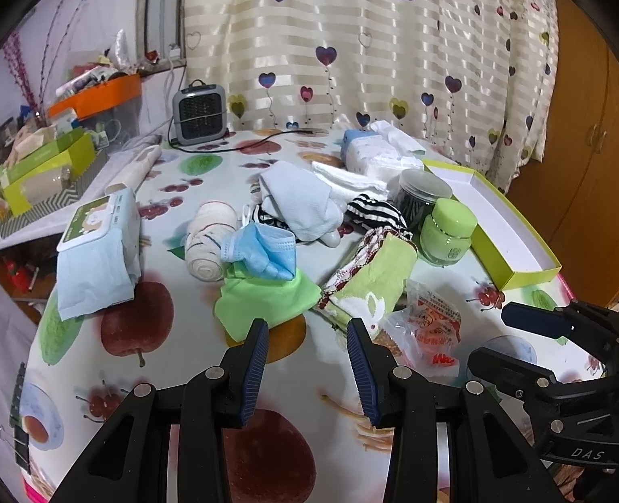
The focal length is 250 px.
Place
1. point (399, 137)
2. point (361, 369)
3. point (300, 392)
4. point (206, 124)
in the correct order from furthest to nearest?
point (206, 124) → point (399, 137) → point (300, 392) → point (361, 369)

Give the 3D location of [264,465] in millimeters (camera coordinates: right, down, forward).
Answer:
(-28, 134, 111)

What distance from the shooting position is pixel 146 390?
61 millimetres

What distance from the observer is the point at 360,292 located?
0.599ft

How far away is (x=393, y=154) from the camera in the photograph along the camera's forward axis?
0.301m

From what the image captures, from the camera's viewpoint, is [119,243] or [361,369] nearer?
[361,369]

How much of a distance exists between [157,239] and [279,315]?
0.182m

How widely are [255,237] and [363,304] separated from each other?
95 mm

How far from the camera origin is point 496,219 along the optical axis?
0.345 meters

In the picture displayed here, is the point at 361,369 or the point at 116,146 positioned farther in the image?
the point at 116,146

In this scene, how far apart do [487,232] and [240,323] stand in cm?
36.3

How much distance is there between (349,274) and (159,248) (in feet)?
0.677

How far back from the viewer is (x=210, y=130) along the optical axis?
474 millimetres

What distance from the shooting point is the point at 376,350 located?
0.090m

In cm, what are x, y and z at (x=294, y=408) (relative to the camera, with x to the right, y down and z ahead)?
(-1.0, 10.5, 14.3)

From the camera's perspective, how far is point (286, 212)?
0.749ft

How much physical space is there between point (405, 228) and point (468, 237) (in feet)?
0.247

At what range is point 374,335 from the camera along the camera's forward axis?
16.8cm

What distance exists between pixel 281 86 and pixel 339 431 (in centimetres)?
72.3

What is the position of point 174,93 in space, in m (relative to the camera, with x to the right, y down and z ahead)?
(-0.395, -0.475, 0.546)

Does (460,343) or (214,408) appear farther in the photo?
(460,343)

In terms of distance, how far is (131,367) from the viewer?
0.145m

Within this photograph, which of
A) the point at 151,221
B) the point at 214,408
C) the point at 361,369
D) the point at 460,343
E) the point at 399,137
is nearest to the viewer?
the point at 214,408
